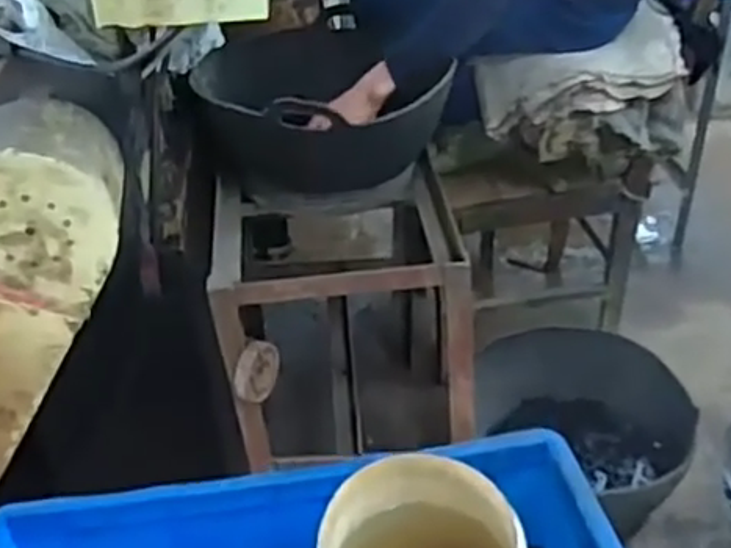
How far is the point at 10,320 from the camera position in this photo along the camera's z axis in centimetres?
118.5

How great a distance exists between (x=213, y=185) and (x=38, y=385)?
50.6 cm

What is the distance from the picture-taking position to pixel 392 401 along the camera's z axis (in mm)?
2080

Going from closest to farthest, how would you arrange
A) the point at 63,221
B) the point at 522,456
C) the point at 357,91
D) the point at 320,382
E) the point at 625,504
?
1. the point at 522,456
2. the point at 63,221
3. the point at 357,91
4. the point at 625,504
5. the point at 320,382

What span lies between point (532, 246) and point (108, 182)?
149.8cm

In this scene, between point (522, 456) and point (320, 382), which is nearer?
point (522, 456)

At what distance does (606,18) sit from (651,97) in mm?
163

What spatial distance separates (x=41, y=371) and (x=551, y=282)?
151.5 centimetres

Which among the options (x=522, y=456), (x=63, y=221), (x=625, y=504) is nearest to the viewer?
(x=522, y=456)

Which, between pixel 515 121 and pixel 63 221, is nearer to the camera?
pixel 63 221

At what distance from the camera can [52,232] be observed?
1103 mm

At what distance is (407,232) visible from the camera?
5.939 feet

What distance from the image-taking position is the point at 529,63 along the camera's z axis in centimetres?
165.9

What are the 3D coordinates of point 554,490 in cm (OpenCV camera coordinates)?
(15.7, 18.3, 81.9)

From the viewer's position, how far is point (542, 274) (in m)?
2.424

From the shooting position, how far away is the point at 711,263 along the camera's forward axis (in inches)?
96.38

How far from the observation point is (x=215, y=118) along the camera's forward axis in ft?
5.059

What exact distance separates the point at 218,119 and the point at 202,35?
247mm

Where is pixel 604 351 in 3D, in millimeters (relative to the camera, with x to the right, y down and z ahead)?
(439, 139, 1783)

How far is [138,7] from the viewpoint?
99.6cm

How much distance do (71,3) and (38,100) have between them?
0.519 feet

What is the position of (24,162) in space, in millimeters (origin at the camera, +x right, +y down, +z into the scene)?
(-418, -137, 1055)
